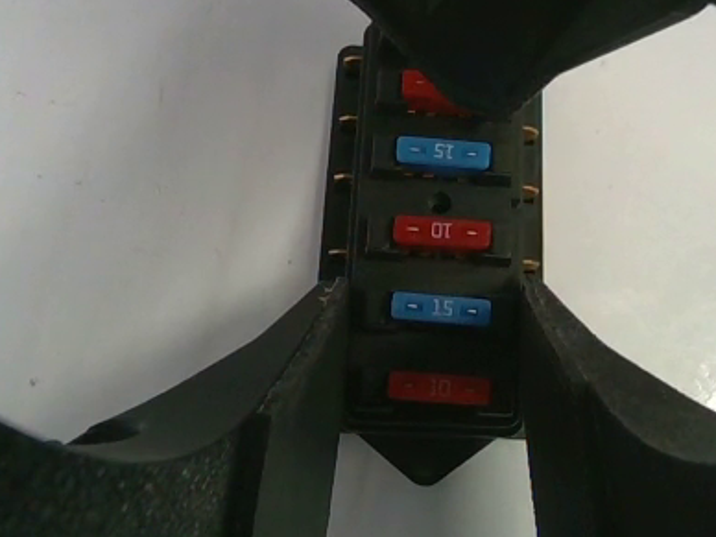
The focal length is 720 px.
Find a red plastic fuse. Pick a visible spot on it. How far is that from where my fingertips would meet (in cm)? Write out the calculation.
Where the fingertips would meet: pixel (403, 291), depth: about 15.0 cm
Red plastic fuse: pixel (406, 386), depth: about 13.3 cm
Ahead = object depth - fingertip depth = 13.3 - 15.0 = -1.7 cm
Right of the fingertips: about 0.1 cm
Down from the fingertips: about 1.6 cm
Straight-line distance = sqrt(ahead^2 + right^2 + down^2) = sqrt((-1.7)^2 + 0.1^2 + 1.6^2) = 2.3 cm
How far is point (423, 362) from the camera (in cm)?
13.7
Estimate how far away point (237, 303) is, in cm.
17.0
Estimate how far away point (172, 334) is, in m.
0.167
